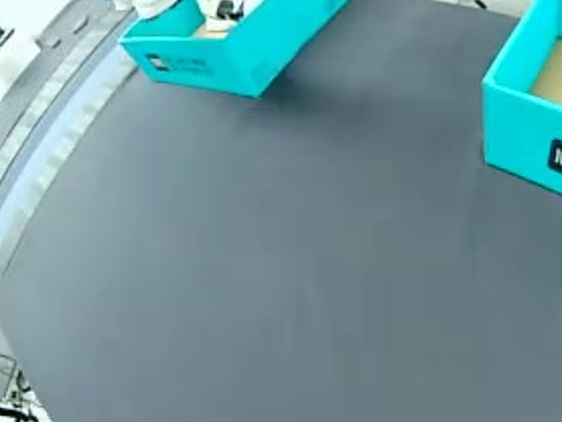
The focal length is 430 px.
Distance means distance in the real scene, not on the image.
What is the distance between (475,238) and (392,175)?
14.0 cm

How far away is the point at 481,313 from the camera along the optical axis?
40.5 cm

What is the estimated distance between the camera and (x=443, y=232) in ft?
1.54

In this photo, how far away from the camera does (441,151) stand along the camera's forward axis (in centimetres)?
52.5

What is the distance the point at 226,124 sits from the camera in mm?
729

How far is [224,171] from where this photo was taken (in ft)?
2.21

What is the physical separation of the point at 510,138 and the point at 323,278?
0.27 meters

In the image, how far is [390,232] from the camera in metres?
0.50

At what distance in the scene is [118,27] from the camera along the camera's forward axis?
1351mm

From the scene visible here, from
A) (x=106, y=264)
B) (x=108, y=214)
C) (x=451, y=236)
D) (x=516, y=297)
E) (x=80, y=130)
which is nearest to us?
(x=516, y=297)

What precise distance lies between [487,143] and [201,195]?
42.3 cm

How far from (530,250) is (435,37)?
1.346 ft

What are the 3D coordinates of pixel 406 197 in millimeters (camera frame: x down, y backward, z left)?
(-18, -512, -154)

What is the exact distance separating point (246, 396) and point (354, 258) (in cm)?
21.2

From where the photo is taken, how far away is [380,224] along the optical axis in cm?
51.0

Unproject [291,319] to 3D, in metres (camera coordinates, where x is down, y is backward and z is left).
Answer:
(0.129, -0.499, -0.011)

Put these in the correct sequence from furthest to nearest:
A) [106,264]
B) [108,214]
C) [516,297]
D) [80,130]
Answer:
[80,130] > [108,214] > [106,264] > [516,297]

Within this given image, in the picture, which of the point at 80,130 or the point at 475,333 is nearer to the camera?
the point at 475,333

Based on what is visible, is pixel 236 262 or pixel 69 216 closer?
pixel 236 262

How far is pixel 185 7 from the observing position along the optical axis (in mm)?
926

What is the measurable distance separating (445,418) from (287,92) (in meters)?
0.55

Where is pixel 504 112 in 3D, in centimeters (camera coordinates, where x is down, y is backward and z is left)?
(-11.3, -39.8, -22.5)

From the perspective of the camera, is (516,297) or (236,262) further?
(236,262)
